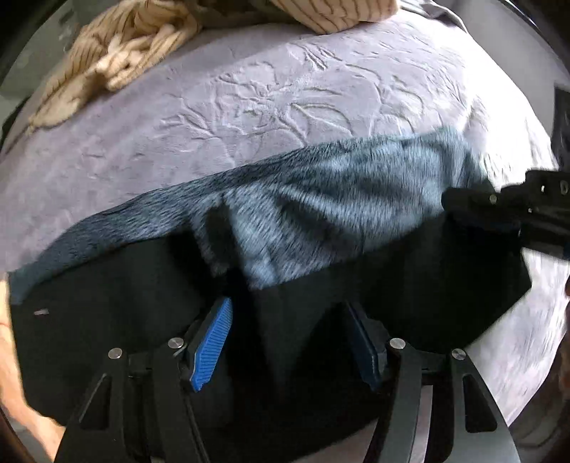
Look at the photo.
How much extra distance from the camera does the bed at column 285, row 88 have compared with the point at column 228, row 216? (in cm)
It's 3.9 cm deeper.

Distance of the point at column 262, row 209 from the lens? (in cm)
It's 12.3 cm away.

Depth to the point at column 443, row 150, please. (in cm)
Close to 14.2 cm.

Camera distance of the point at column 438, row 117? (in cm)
I'd estimate 15.2 cm.

